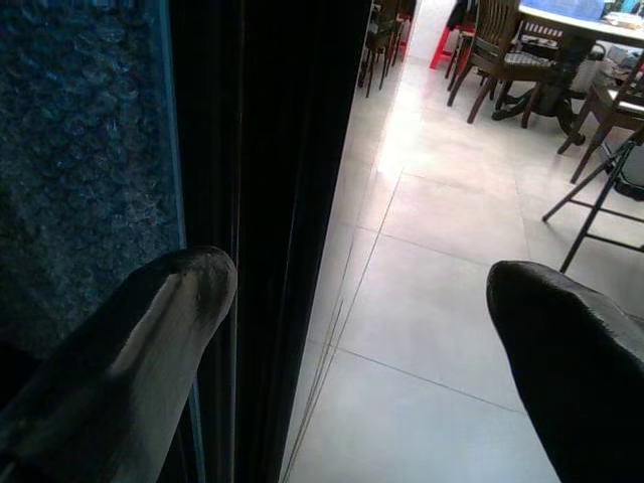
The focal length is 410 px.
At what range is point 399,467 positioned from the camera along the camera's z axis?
0.837m

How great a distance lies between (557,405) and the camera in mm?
73

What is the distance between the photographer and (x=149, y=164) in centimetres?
13.5

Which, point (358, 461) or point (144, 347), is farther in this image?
point (358, 461)

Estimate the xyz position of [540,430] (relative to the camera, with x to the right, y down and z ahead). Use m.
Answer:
(0.041, 0.036, 0.077)

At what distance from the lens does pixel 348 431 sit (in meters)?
0.871

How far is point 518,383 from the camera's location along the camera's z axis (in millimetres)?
86

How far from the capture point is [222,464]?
353 millimetres

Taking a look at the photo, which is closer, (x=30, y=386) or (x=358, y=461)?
(x=30, y=386)

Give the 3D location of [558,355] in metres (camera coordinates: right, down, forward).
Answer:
(0.043, 0.021, 0.074)

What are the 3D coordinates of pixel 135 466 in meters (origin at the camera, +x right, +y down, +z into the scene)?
(-0.027, 0.033, 0.060)

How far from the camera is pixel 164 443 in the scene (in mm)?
68

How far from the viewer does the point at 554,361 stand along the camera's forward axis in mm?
74

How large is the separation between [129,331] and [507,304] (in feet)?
0.250

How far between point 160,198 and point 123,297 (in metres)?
0.084

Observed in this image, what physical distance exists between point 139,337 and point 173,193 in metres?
0.092

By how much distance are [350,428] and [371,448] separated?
0.189ft

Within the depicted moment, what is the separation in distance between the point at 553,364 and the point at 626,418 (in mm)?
13

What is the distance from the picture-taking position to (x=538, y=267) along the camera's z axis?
0.088 metres
